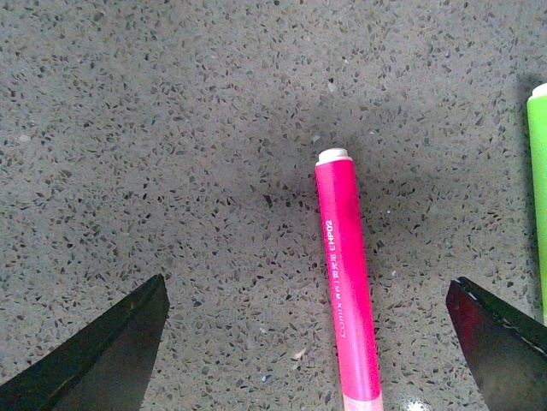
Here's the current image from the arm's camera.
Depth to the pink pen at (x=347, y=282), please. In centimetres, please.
It's about 12.8 cm away.

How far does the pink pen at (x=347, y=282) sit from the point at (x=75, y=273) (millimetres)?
Somewhere around 109 mm.

